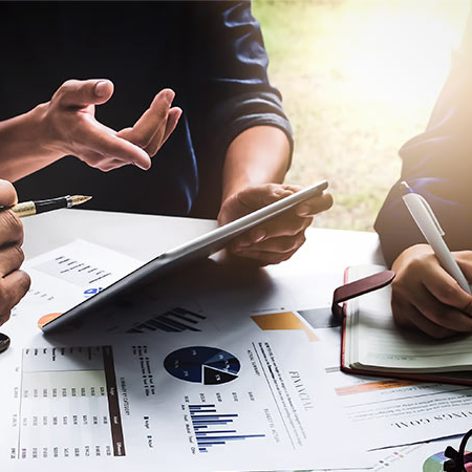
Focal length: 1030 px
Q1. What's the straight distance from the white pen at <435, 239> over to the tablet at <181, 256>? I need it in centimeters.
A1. approx 23.6 centimeters

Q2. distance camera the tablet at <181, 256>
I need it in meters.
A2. It's about 0.749 meters away.

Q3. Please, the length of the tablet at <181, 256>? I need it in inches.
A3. I'd put the tablet at <181, 256> at 9.5 inches.

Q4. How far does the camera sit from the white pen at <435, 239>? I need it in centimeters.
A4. Depth: 84.6 centimeters.

